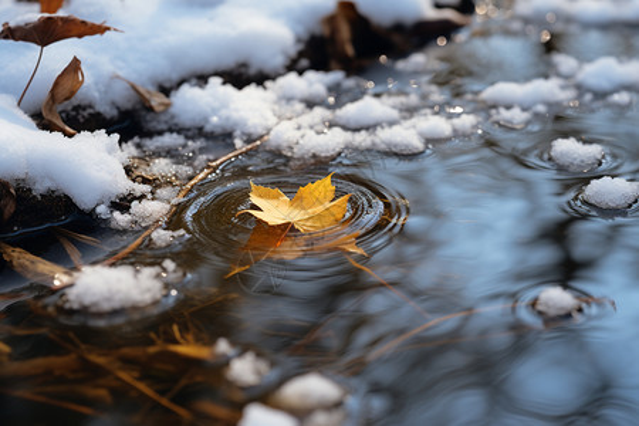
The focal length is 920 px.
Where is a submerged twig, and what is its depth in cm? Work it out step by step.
Position in the image: (182, 195)
Endpoints: (105, 264), (267, 135)
Apparent size = sqrt((267 - 105)**2 + (264 - 135)**2) = 207 px
True size ~ 15.0 cm
Distance from the camera = focal length * true size / apparent size = 920 * 15.0 / 207 = 66.7 cm
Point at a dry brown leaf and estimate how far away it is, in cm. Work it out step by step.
Position in the image: (63, 95)
Endpoints: (53, 129), (75, 57)
Apparent size = sqrt((75 - 53)**2 + (129 - 57)**2) = 75 px
True size ~ 5.3 cm
Distance from the camera = focal length * true size / apparent size = 920 * 5.3 / 75 = 65.0 cm
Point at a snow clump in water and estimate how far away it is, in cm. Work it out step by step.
Position in the image: (114, 288)
Endpoints: (64, 294), (162, 283)
Apparent size = sqrt((162 - 64)**2 + (294 - 283)**2) = 99 px
True size ~ 5.6 cm
Distance from the camera = focal length * true size / apparent size = 920 * 5.6 / 99 = 52.0 cm
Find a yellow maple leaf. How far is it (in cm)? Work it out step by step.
Position in the image: (298, 217)
Endpoints: (242, 247), (345, 212)
Apparent size = sqrt((345 - 242)**2 + (247 - 212)**2) = 109 px
True size ~ 6.9 cm
Distance from the camera = focal length * true size / apparent size = 920 * 6.9 / 109 = 58.2 cm
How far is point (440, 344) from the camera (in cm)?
49.9
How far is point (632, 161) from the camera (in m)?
0.659
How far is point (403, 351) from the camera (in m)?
0.496
